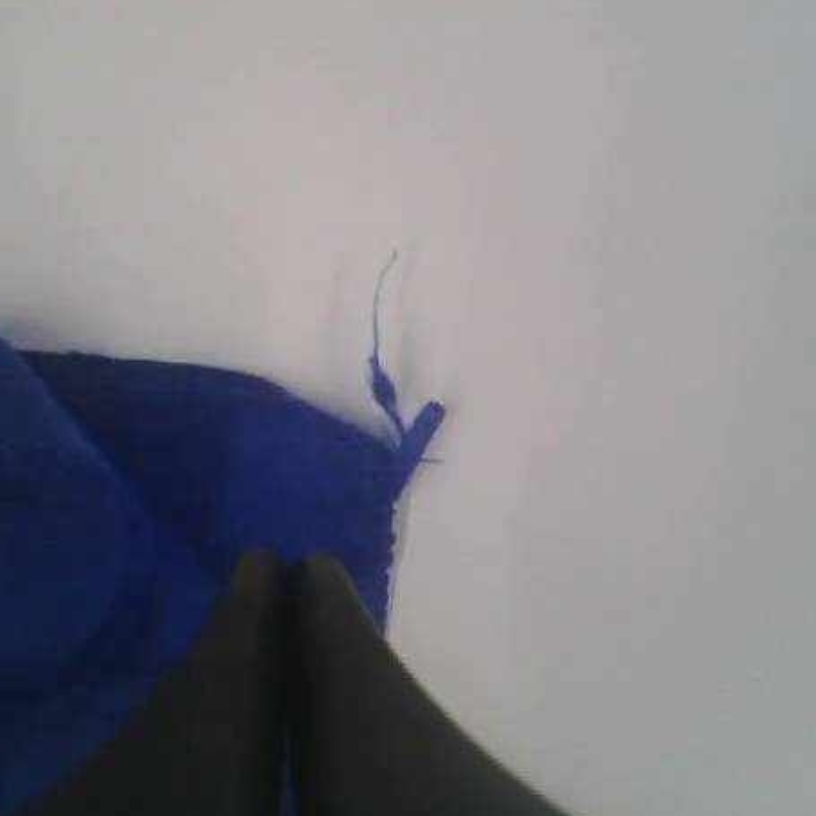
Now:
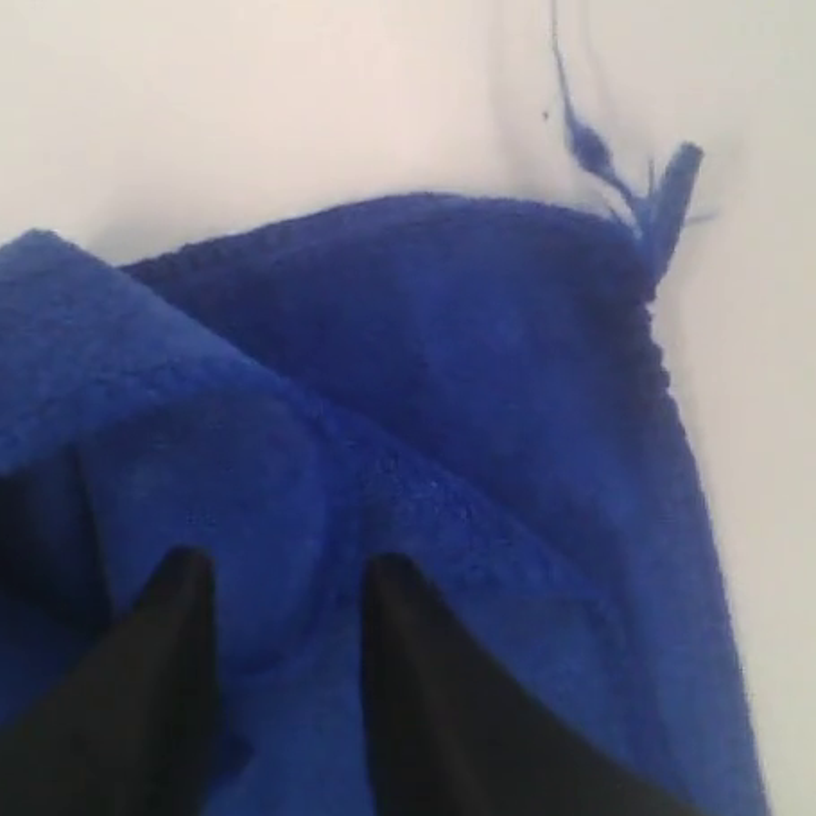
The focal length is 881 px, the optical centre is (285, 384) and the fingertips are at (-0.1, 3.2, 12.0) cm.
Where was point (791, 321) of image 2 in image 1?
[474, 547]
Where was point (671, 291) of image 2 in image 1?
[406, 499]
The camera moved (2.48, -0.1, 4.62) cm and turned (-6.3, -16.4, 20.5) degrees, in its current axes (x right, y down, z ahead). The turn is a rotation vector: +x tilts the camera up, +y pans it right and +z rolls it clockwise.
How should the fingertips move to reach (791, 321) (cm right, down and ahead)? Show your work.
Match in image 1: (474, 547)
Lens distortion: small, but there's too little parallax to triangulate reliably
Depth ≈ 14.2 cm
Right of the camera = (x - centre x) × depth / focal length = (791 - 285) × 14.2 / 881 = 8.2 cm
Down from the camera = (y - centre y) × depth / focal length = (321 - 384) × 14.2 / 881 = -1.0 cm
Offset = (right, down, depth) - fingertips = (8.2, -1.0, 14.2) - (-0.1, 3.2, 12.0) = (8.3, -4.2, 2.2) cm
If I closed now, would that point be between the fingertips? no
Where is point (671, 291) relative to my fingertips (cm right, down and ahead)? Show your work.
Match in image 1: (406, 499)
Lens distortion: small, but there's too little parallax to triangulate reliably
Depth ≈ 14.6 cm
Right of the camera = (x - centre x) × depth / focal length = (671 - 285) × 14.6 / 881 = 6.4 cm
Down from the camera = (y - centre y) × depth / focal length = (291 - 384) × 14.6 / 881 = -1.5 cm
Offset = (right, down, depth) - fingertips = (6.4, -1.5, 14.6) - (-0.1, 3.2, 12.0) = (6.5, -4.7, 2.6) cm
If I closed now, would that point be between the fingertips? no
